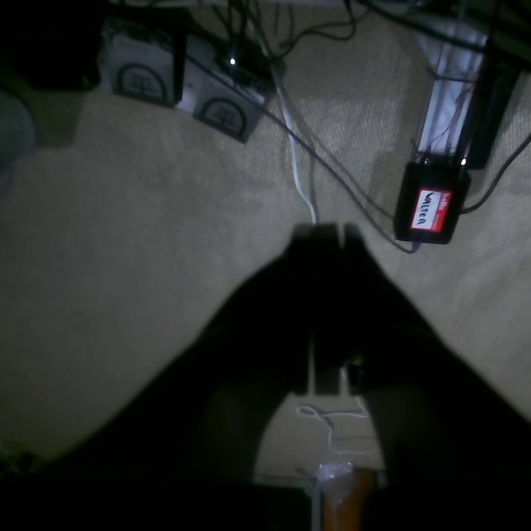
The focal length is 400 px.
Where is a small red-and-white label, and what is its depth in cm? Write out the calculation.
Location: (435, 198)
Edges: (426, 229), (436, 190)
Apparent size = √((436 − 426)² + (229 − 190)²) = 40 px
Actual size ≈ 6.5 cm
Distance = focal length × actual size ÷ apparent size = 400 × 6.5 ÷ 40 = 65.0 cm
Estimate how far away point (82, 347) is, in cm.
94.3
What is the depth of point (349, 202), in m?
0.709
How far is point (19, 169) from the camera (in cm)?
68.0
